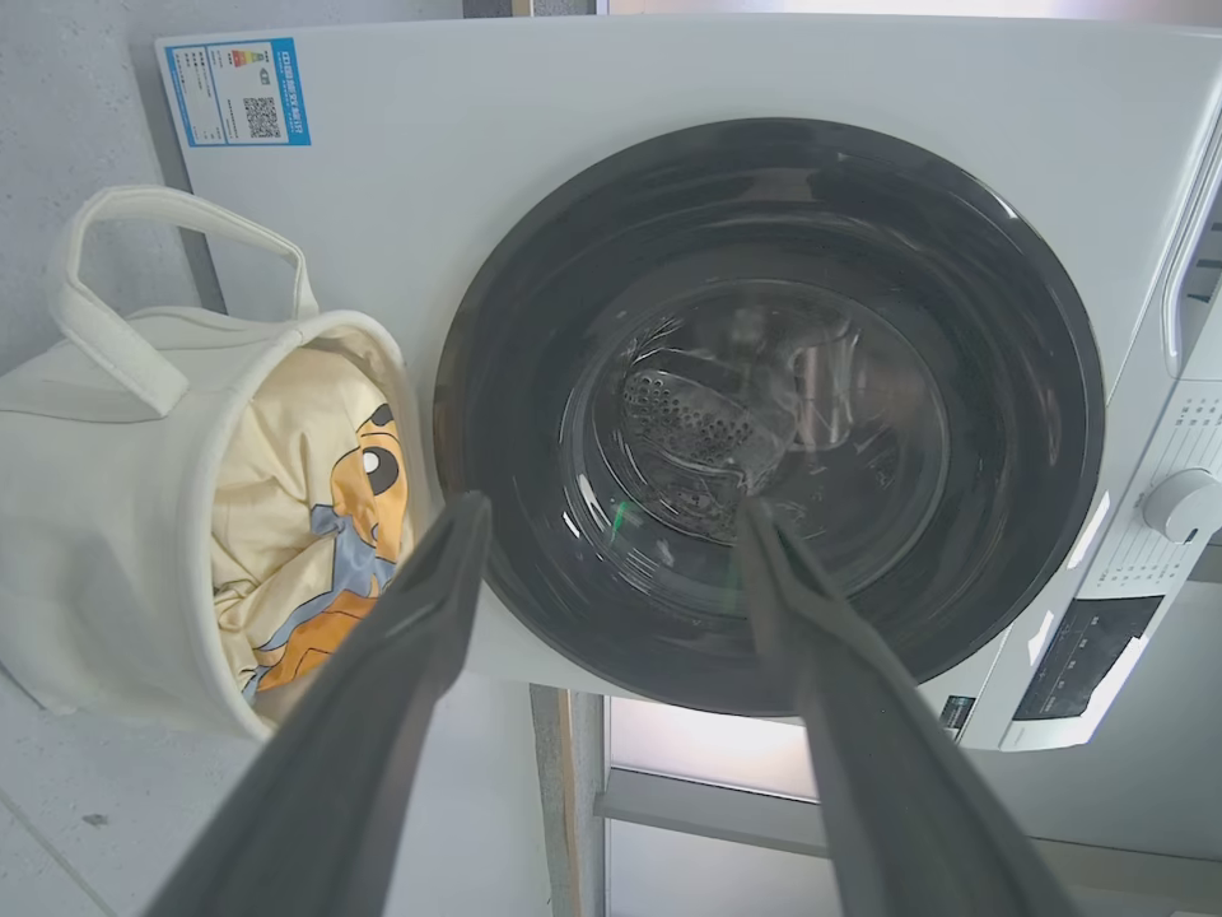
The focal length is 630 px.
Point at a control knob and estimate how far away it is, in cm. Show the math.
Pixel: (1188, 504)
Endpoints: (1163, 535), (1213, 476)
Span in the image = √((1213 - 1163)² + (535 - 476)²) = 77 px
Actual span ≈ 5.5 cm
Distance from the camera = focal length × actual span / span in the image = 630 × 5.5 / 77 = 45.0 cm
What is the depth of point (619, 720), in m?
2.24
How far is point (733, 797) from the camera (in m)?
2.29
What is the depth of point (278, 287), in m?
0.53
